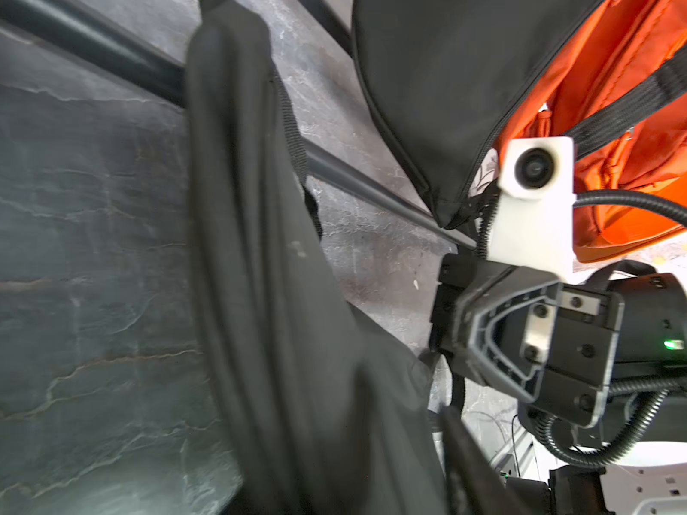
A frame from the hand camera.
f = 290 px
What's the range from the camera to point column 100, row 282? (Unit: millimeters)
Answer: 127 millimeters
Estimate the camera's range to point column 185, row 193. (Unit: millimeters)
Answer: 157 millimeters
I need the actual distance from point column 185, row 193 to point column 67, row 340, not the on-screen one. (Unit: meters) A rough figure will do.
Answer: 0.07 meters
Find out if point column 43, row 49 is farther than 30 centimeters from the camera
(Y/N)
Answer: N
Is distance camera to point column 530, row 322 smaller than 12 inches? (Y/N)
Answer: Y
